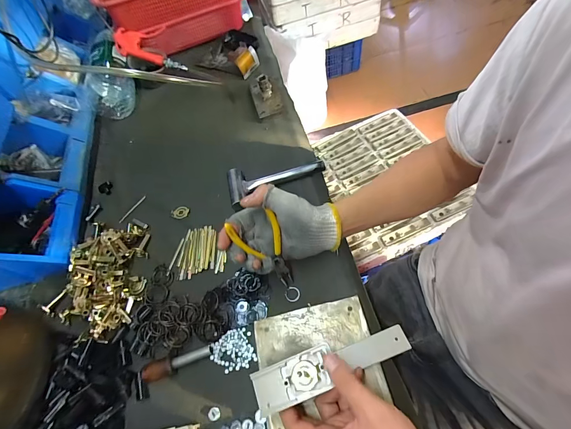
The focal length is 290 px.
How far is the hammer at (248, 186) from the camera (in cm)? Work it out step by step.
Edge pixels: (231, 204), (323, 161)
Real size parallel to the image plane ≈ 18.6 cm
Apparent size = √((323 − 231)² + (204 − 161)²) = 102 px
Depth = focal length × real size / apparent size = 290 × 18.6 / 102 = 52.9 cm
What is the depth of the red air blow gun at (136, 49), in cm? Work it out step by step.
Edge pixels: (118, 52), (186, 67)
Real size parallel to the image plane ≈ 17.2 cm
Apparent size = √((186 − 118)² + (67 − 52)²) = 70 px
Depth = focal length × real size / apparent size = 290 × 17.2 / 70 = 71.3 cm
